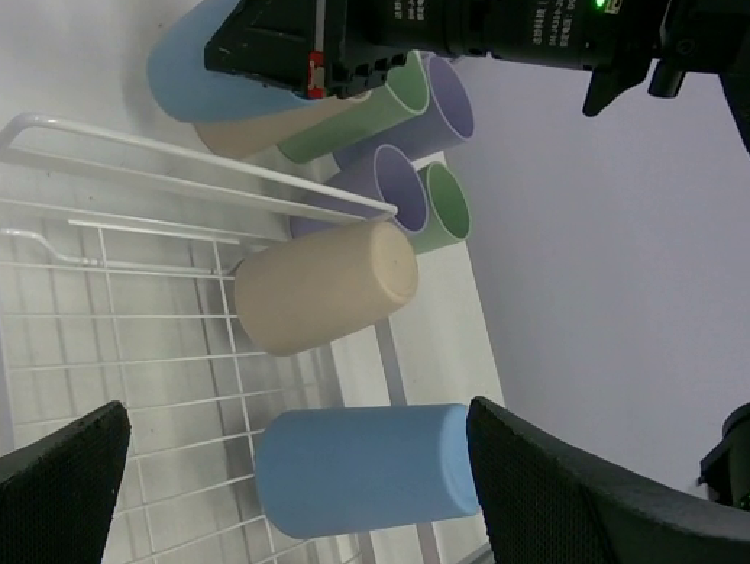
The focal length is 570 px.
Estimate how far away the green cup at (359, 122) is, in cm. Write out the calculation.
Real size: about 13.4 cm
Edges: (301, 163), (426, 76)
Size in the image = sqrt((426 - 301)^2 + (163 - 76)^2) = 152 px
Depth = focal length * real size / size in the image = 570 * 13.4 / 152 = 50.2 cm
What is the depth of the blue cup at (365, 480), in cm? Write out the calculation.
Real size: about 7.0 cm
Edges: (357, 409), (371, 530)
Size in the image = sqrt((371 - 357)^2 + (530 - 409)^2) = 122 px
Depth = focal length * real size / size in the image = 570 * 7.0 / 122 = 32.7 cm
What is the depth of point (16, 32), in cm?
36.2
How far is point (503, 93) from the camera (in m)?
0.836
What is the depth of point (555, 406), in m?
0.799
